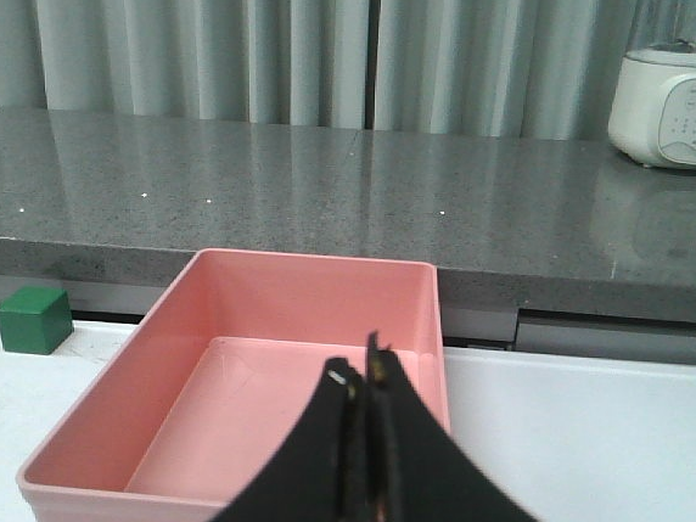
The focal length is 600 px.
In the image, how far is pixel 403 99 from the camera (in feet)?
3.878

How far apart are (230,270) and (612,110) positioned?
2.571ft

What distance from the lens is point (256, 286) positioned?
0.617 m

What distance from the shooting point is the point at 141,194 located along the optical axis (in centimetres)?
78.0

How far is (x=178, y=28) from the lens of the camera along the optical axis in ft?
3.866

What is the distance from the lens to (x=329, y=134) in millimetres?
1120

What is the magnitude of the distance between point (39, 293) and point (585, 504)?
54.7 centimetres

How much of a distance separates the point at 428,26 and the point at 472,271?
0.678 m

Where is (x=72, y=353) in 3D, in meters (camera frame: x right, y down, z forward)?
(-0.280, 0.094, 0.620)

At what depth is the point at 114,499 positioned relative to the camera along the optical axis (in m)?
0.328

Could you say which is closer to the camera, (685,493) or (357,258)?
(685,493)

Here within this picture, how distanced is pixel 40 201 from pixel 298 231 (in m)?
0.326

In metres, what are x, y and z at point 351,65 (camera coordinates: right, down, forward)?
(0.006, -0.378, 1.143)

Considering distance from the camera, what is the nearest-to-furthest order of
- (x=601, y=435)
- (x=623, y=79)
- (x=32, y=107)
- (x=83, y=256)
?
(x=601, y=435)
(x=83, y=256)
(x=623, y=79)
(x=32, y=107)

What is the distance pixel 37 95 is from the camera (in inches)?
50.35

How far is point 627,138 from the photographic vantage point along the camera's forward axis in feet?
3.239

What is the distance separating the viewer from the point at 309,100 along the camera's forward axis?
119.2 centimetres

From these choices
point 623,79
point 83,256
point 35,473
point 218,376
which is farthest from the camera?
point 623,79

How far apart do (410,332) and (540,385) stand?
13.7 cm

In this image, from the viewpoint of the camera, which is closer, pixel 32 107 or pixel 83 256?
pixel 83 256

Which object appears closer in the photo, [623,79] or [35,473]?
[35,473]

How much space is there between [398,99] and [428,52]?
0.338ft

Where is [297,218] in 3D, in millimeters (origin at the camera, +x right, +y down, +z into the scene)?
(-62, -52, 732)
